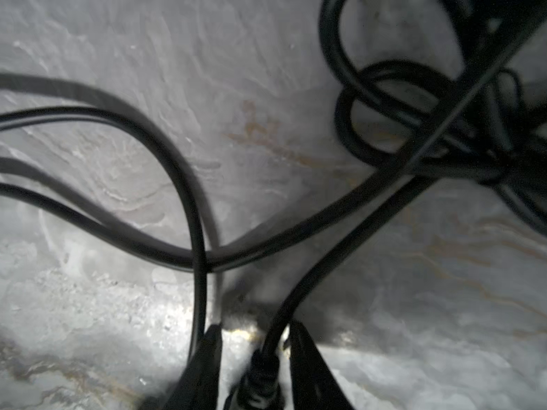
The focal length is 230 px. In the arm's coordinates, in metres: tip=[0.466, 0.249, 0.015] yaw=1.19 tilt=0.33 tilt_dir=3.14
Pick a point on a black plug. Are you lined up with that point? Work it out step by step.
Black plug: at (261, 376)
Where the gripper would land: (258, 338)
Error right in the picture ≈ 0.002 m
Error up in the picture ≈ -0.007 m
Picture right, in the arm's axes = (cos(yaw), sin(yaw)) = (cos(1.19), sin(1.19)) = (0.372, 0.928)
Picture up, in the arm's axes = (-sin(yaw), cos(yaw)) = (-0.928, 0.372)
Move = error right × picture right + error up × picture up = 0.002 × (0.372, 0.928) + (-0.007) × (-0.928, 0.372) = (0.007, -0.001) m
Target = tip + move = (0.466, 0.249) + (0.007, -0.001) = (0.473, 0.248) m
Distance to move = √(0.007² + (-0.001)²) = 0.007 m
Lined up (within 0.02 m)? 0.007 < 0.02, so yes
